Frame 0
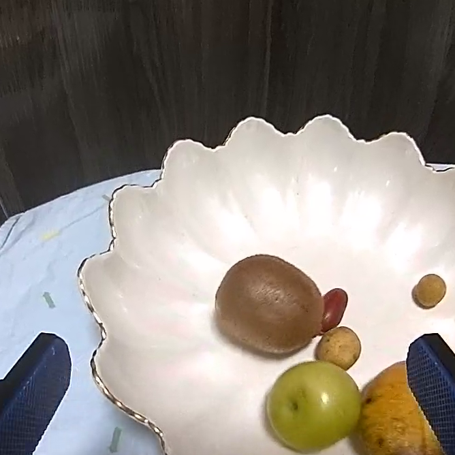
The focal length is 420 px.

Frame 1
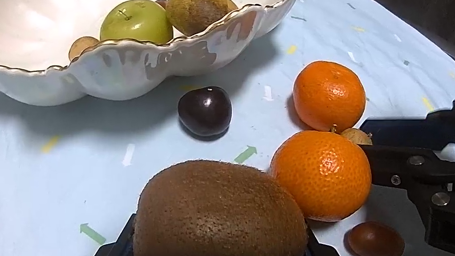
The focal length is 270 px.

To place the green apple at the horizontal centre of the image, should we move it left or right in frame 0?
left

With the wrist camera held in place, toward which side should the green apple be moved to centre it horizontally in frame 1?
right

